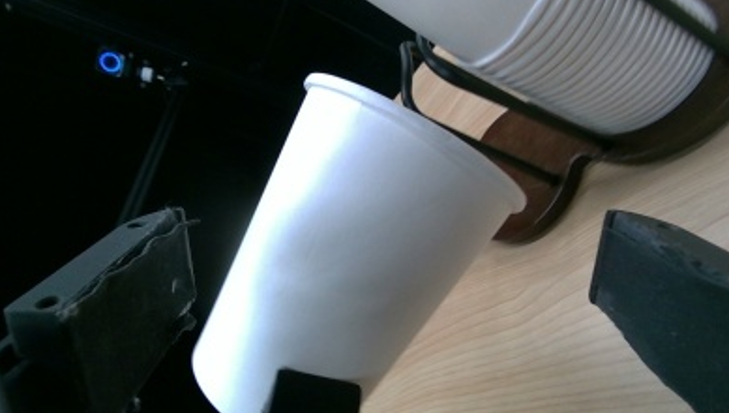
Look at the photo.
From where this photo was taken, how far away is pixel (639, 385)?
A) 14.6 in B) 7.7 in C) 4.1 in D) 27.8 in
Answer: B) 7.7 in
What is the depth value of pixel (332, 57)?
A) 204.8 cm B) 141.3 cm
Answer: B) 141.3 cm
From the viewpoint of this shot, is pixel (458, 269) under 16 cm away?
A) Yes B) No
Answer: A) Yes
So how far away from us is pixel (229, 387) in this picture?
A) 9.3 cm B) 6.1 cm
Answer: A) 9.3 cm
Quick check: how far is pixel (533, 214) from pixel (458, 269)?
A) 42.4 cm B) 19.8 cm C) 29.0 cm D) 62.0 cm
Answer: B) 19.8 cm
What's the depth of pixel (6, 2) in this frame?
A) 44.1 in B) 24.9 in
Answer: A) 44.1 in
